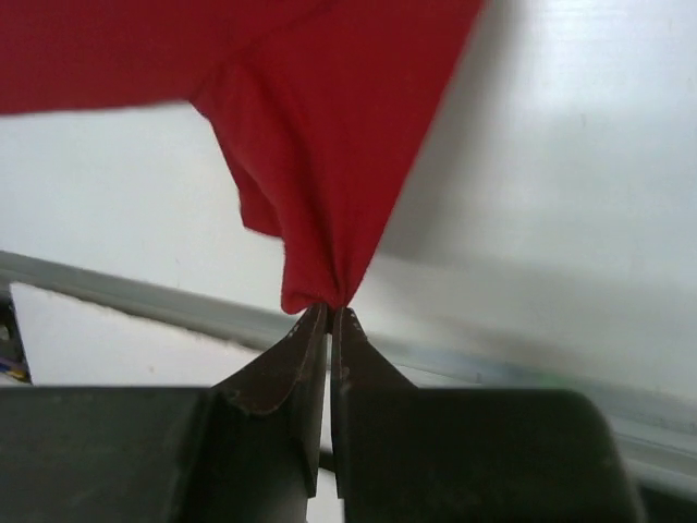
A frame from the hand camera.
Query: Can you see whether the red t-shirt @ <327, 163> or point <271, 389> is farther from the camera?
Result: The red t-shirt @ <327, 163>.
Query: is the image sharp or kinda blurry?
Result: It's somewhat soft and blurry overall.
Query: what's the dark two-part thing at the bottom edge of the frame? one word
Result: Gripper
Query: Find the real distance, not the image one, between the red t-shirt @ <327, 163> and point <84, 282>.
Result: 0.301 meters.
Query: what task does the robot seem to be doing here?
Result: Handling or folding red fabric
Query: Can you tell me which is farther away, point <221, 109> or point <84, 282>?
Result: Point <84, 282>.
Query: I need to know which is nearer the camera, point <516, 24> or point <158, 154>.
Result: Point <516, 24>.
